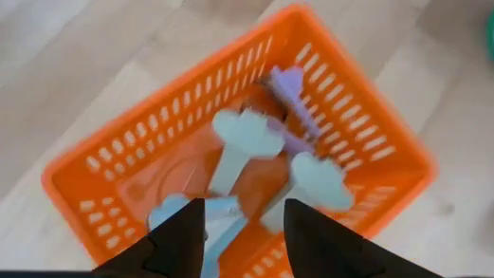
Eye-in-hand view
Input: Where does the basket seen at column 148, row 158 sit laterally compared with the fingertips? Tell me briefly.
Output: Approximately 2.0 in to the left.
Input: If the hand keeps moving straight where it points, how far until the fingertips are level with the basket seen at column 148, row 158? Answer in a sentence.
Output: The basket seen at column 148, row 158 is 3.0 in ahead.
